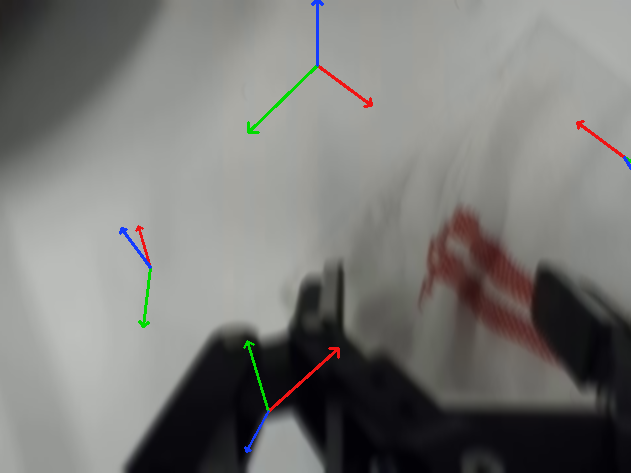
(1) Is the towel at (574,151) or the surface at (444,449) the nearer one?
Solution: The surface at (444,449)
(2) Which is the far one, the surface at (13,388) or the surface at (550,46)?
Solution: The surface at (13,388)
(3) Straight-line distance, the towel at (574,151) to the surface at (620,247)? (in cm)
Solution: 4.1cm
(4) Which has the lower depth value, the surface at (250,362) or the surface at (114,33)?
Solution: The surface at (250,362)
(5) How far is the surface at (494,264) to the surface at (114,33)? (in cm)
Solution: 17.9cm
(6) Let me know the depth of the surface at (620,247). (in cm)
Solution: 17.8cm
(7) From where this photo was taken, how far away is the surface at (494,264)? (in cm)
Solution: 18.8cm
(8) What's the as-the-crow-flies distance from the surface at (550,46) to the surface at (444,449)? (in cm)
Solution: 16.7cm
